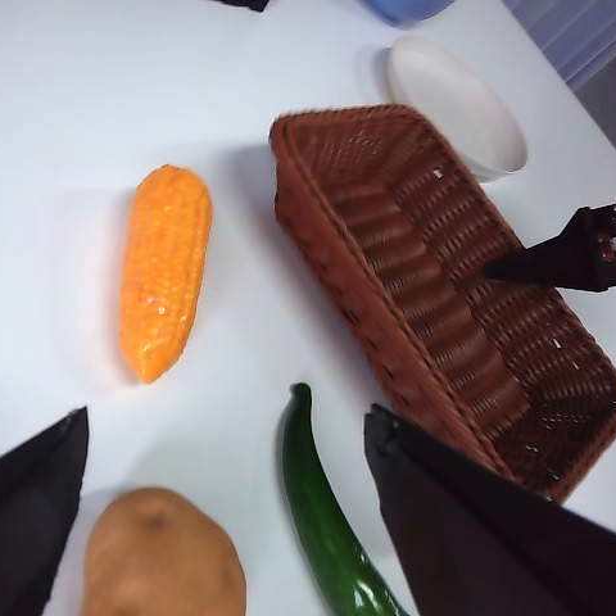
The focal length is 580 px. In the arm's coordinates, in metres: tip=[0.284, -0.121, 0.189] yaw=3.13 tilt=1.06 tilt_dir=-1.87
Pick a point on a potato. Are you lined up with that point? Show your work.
Potato: pixel (164, 558)
Going straight down, the gripper lands at: (83, 551)
Error right in the picture ≈ 0.024 m
Error up in the picture ≈ -0.005 m
Picture right, in the arm's axes = (cos(yaw), sin(yaw)) = (cos(3.13), sin(3.13)) = (-1.000, 0.012)
Picture up, in the arm's axes = (-sin(yaw), cos(yaw)) = (-0.012, -1.000)
Move = error right · picture right + error up · picture up = 0.024 · (-1.000, 0.012) + (-0.005) · (-0.012, -1.000) = (-0.024, 0.005) m
Target = tip + move = (0.284, -0.121) + (-0.024, 0.005) = (0.260, -0.116) m
Distance to move = √((-0.024)² + 0.005²) = 0.025 m
Lined up (within 0.02 m)? 0.025 ≥ 0.02, so no
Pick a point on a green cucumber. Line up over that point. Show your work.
Green cucumber: pixel (327, 526)
Going straight down, the gripper lands at: (83, 551)
Error right in the picture ≈ 0.126 m
Error up in the picture ≈ 0.028 m
Picture right, in the arm's axes = (cos(yaw), sin(yaw)) = (cos(3.13), sin(3.13)) = (-1.000, 0.012)
Picture up, in the arm's axes = (-sin(yaw), cos(yaw)) = (-0.012, -1.000)
Move = error right · picture right + error up · picture up = 0.126 · (-1.000, 0.012) + 0.028 · (-0.012, -1.000) = (-0.126, -0.026) m
Target = tip + move = (0.284, -0.121) + (-0.126, -0.026) = (0.158, -0.147) m
Distance to move = √((-0.126)² + (-0.026)²) = 0.129 m
Lined up already (within 0.02 m)? 0.129 ≥ 0.02, so no
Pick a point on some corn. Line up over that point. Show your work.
Corn: pixel (164, 270)
Going straight down, the gripper lands at: (83, 551)
Error right in the picture ≈ 0.019 m
Error up in the picture ≈ 0.140 m
Picture right, in the arm's axes = (cos(yaw), sin(yaw)) = (cos(3.13), sin(3.13)) = (-1.000, 0.012)
Picture up, in the arm's axes = (-sin(yaw), cos(yaw)) = (-0.012, -1.000)
Move = error right · picture right + error up · picture up = 0.019 · (-1.000, 0.012) + 0.140 · (-0.012, -1.000) = (-0.021, -0.140) m
Target = tip + move = (0.284, -0.121) + (-0.021, -0.140) = (0.263, -0.261) m
Distance to move = √((-0.021)² + (-0.140)²) = 0.142 m
Lined up already (within 0.02 m)? 0.142 ≥ 0.02, so no
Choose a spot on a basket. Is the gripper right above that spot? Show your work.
Basket: pixel (411, 295)
Going straight down, the gripper lands at: (83, 551)
Error right in the picture ≈ 0.223 m
Error up in the picture ≈ 0.209 m
Picture right, in the arm's axes = (cos(yaw), sin(yaw)) = (cos(3.13), sin(3.13)) = (-1.000, 0.012)
Picture up, in the arm's axes = (-sin(yaw), cos(yaw)) = (-0.012, -1.000)
Move = error right · picture right + error up · picture up = 0.223 · (-1.000, 0.012) + 0.209 · (-0.012, -1.000) = (-0.226, -0.206) m
Target = tip + move = (0.284, -0.121) + (-0.226, -0.206) = (0.058, -0.327) m
Distance to move = √((-0.226)² + (-0.206)²) = 0.306 m
Lined up (within 0.02 m)? 0.306 ≥ 0.02, so no
